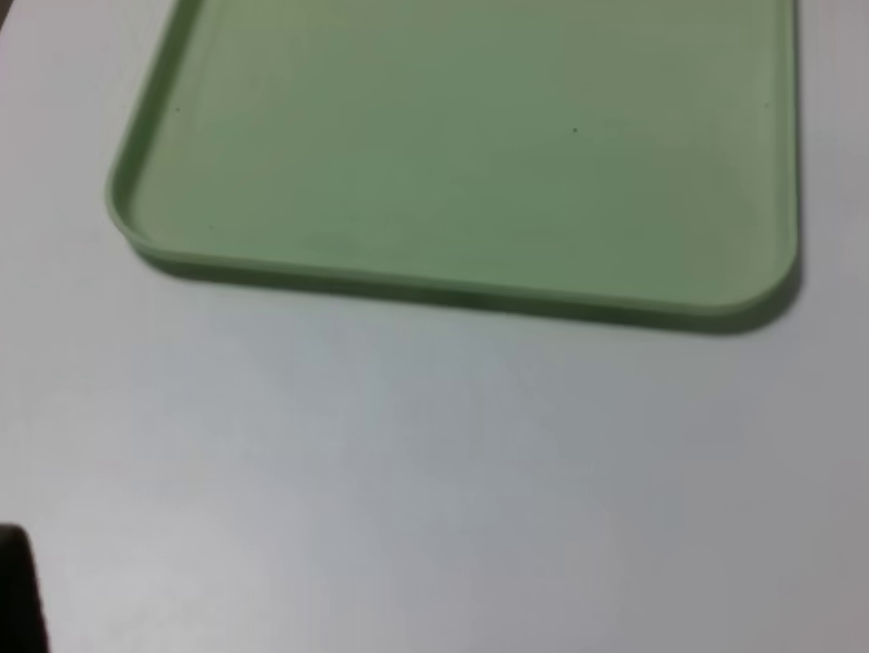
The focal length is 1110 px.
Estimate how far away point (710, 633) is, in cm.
35.0
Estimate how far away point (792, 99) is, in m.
0.461
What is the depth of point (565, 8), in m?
0.495
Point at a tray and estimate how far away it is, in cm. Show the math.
Location: (470, 88)
Endpoints: (140, 100), (794, 100)
Apparent size = 794 - 140 = 654 px
Real size ≈ 27.0 cm
Depth = focal length · real size / apparent size = 1110 · 27.0 / 654 = 45.8 cm
